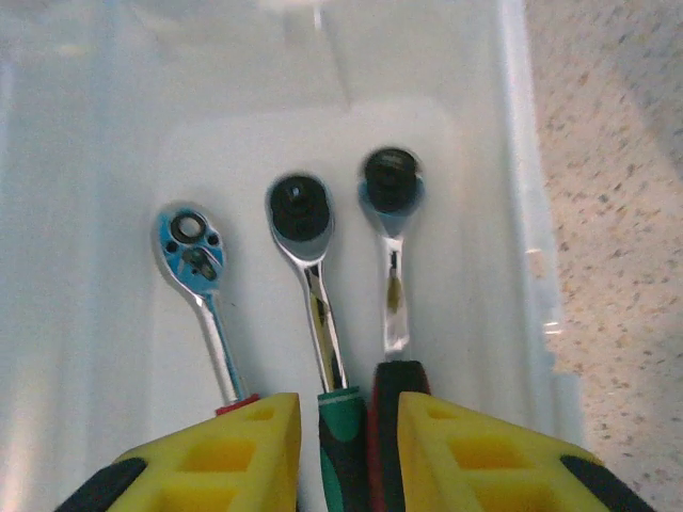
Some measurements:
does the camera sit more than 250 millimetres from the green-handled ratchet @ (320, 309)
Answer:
Nope
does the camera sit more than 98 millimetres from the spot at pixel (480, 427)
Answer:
Nope
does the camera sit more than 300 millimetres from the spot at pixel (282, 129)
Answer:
Nope
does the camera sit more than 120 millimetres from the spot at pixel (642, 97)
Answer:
Yep
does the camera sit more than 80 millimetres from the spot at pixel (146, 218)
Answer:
Yep
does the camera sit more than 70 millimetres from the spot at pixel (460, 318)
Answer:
Yep
